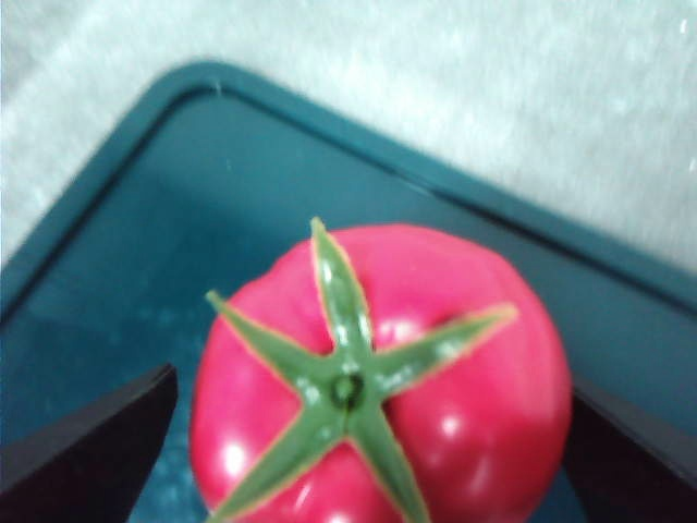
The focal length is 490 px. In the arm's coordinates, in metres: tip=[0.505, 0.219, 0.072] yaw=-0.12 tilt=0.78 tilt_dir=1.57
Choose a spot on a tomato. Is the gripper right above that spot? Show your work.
Tomato: pixel (436, 328)
Where the gripper would land: (361, 378)
Gap right in the image: about 0.017 m
Gap up in the image: about 0.002 m
Image right, in the arm's axes = (cos(yaw), sin(yaw)) = (cos(-0.12), sin(-0.12)) = (0.993, -0.120)
Image up, in the arm's axes = (-sin(yaw), cos(yaw)) = (0.120, 0.993)
Move = gap right * image right + gap up * image up = 0.017 * (0.993, -0.120) + 0.002 * (0.120, 0.993) = (0.017, 0.000) m
Target = tip + move = (0.505, 0.219) + (0.017, 0.000) = (0.522, 0.219) m
Distance to move = sqrt(0.017^2 + 0.000^2) = 0.017 m
Lined up (within 0.02 m)? 0.017 < 0.02, so yes
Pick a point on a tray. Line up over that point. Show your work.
Tray: pixel (132, 218)
Where the gripper would land: (361, 378)
Gap right in the image: about -0.082 m
Gap up in the image: about 0.059 m
Image right, in the arm's axes = (cos(yaw), sin(yaw)) = (cos(-0.12), sin(-0.12)) = (0.993, -0.120)
Image up, in the arm's axes = (-sin(yaw), cos(yaw)) = (0.120, 0.993)
Move = gap right * image right + gap up * image up = -0.082 * (0.993, -0.120) + 0.059 * (0.120, 0.993) = (-0.074, 0.068) m
Target = tip + move = (0.505, 0.219) + (-0.074, 0.068) = (0.431, 0.287) m
Distance to move = sqrt((-0.074)^2 + 0.068^2) = 0.100 m
Lined up already (within 0.02 m)? 0.100 >= 0.02, so no
